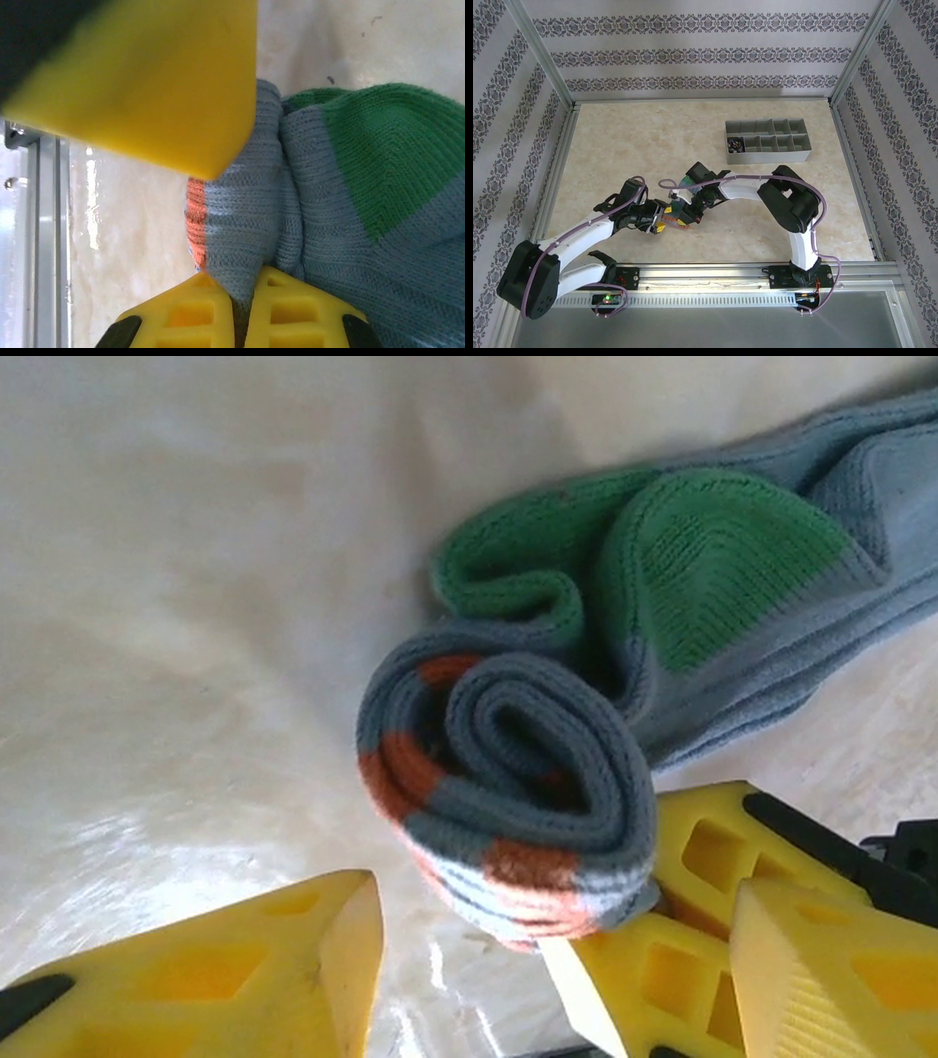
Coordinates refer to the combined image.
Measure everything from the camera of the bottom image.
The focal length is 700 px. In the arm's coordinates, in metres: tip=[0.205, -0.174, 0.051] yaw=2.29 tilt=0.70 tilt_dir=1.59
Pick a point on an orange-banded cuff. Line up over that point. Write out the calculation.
Orange-banded cuff: pixel (532, 865)
Spot straight below the gripper: (426, 704)
Gap right in the picture ≈ -0.002 m
Gap up in the picture ≈ 0.014 m (as if seen from straight overhead; perspective puts the point's pixel below the landing spot)
Picture right, in the arm's axes = (cos(yaw), sin(yaw)) = (cos(2.29), sin(2.29)) = (-0.659, 0.752)
Picture up, in the arm's axes = (-sin(yaw), cos(yaw)) = (-0.752, -0.659)
Move = gap right · picture right + gap up · picture up = -0.002 · (-0.659, 0.752) + 0.014 · (-0.752, -0.659) = (-0.009, -0.011) m
New position = tip + move = (0.205, -0.174) + (-0.009, -0.011) = (0.196, -0.185) m
Length of the move = √((-0.009)² + (-0.011)²) = 0.014 m
Already lined up (within 0.02 m)? 0.014 < 0.02, so yes
